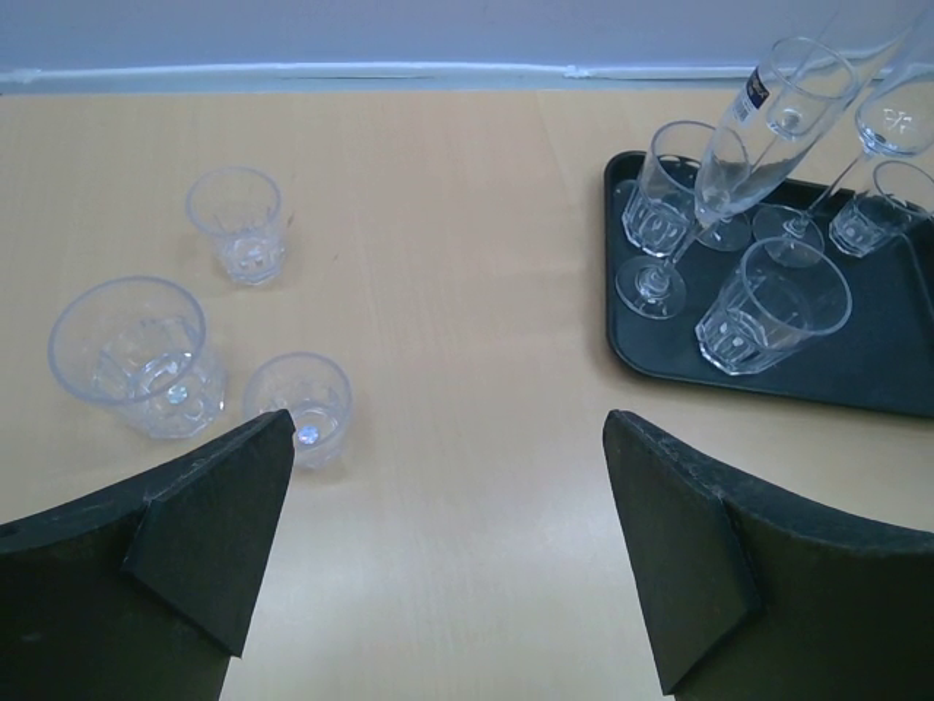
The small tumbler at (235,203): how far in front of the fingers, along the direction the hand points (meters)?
Something like 0.287 m.
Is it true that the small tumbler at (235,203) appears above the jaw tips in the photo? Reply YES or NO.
YES.
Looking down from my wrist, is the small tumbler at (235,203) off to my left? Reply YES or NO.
YES
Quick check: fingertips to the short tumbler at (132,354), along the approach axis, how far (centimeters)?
Close to 17.5 cm.
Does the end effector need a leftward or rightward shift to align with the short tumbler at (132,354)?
Hmm, left.
